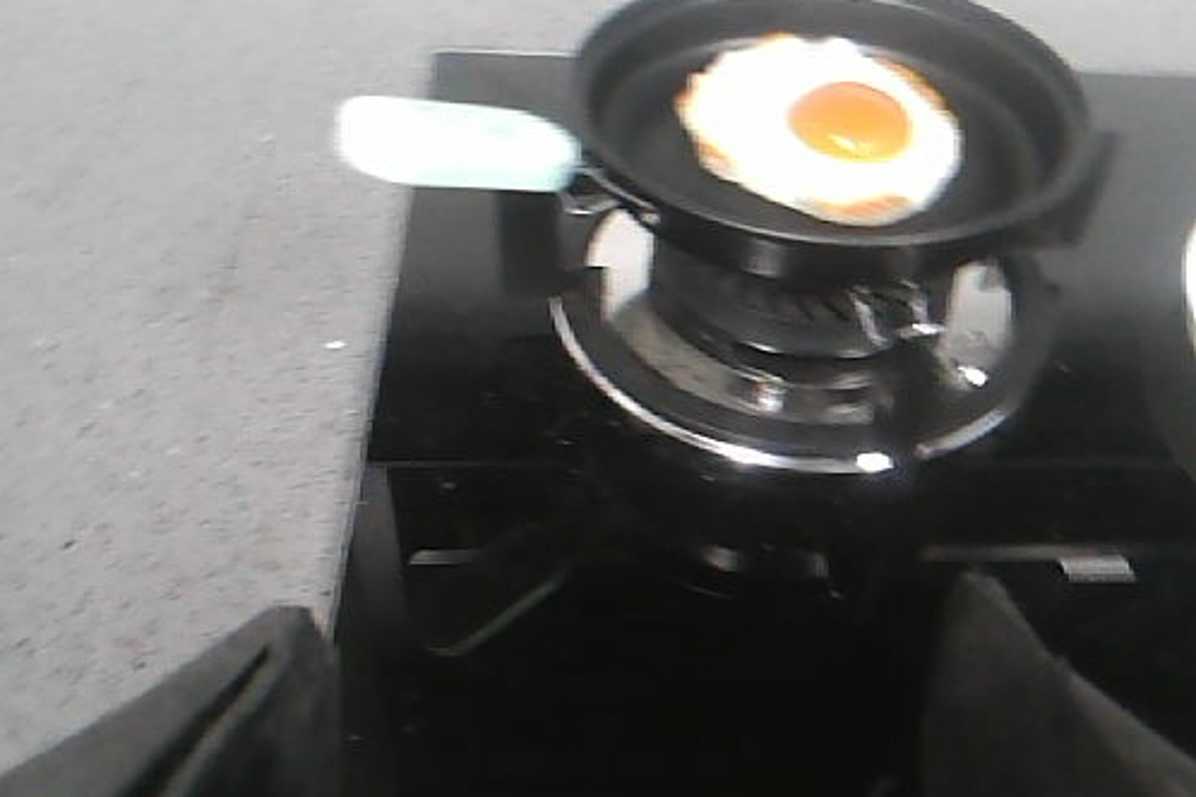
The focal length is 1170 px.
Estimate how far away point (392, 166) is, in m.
0.29
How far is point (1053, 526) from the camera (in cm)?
36.0
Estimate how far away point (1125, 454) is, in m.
0.38
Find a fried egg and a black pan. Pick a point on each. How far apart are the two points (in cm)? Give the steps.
Fried egg: at (839, 135), depth: about 37.0 cm
Black pan: at (1031, 171), depth: about 36.6 cm
Offset across the image: about 6.0 cm
Depth offset = 37.0 - 36.6 = 0.4 cm
Distance = sqrt(offset across the image^2 + depth offset^2) = sqrt(6.0^2 + 0.4^2) = 6.0 cm
